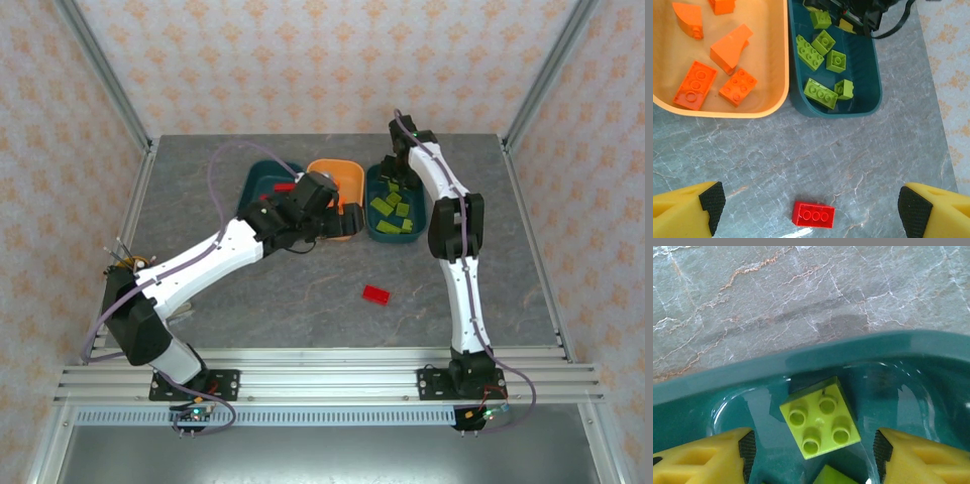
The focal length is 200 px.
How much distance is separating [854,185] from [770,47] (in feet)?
0.946

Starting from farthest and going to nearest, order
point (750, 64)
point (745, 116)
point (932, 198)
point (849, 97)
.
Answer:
point (849, 97), point (750, 64), point (745, 116), point (932, 198)

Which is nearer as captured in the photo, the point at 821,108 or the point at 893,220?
the point at 821,108

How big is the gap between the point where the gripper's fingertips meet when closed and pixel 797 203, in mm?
229

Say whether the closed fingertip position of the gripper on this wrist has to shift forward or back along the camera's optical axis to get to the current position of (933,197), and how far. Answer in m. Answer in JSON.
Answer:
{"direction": "back", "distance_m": 0.020}

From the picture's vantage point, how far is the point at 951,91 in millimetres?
563

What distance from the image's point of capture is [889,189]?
0.405 meters

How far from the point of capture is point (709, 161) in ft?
0.871

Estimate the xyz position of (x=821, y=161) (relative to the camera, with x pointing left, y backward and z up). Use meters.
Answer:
(-0.022, -0.343, -0.075)

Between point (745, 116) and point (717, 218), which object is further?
point (745, 116)

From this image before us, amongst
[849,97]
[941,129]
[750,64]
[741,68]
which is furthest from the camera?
[941,129]

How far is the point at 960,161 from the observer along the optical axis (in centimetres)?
55.3

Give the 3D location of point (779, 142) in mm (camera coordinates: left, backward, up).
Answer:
(48, -315, -37)

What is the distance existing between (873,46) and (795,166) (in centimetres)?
25.6

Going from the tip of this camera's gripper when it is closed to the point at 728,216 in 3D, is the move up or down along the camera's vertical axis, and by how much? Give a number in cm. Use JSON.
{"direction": "down", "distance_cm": 9.9}

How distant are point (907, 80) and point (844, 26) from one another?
243mm

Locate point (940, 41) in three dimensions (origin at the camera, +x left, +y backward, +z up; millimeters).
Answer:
(-394, -581, 235)

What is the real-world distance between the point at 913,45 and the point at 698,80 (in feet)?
1.756

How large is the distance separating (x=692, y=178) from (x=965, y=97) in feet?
2.177

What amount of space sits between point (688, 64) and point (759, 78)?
0.099 m

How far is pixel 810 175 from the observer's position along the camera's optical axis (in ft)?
1.081

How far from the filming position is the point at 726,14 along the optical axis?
306mm

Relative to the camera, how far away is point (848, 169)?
0.367 m

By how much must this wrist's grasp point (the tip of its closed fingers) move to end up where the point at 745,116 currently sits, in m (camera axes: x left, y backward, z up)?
(0.077, -0.139, 0.038)

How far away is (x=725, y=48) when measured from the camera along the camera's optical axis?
0.264 metres

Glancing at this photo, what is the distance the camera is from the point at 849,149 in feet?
1.230

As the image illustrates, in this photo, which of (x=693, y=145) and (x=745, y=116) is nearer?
(x=745, y=116)
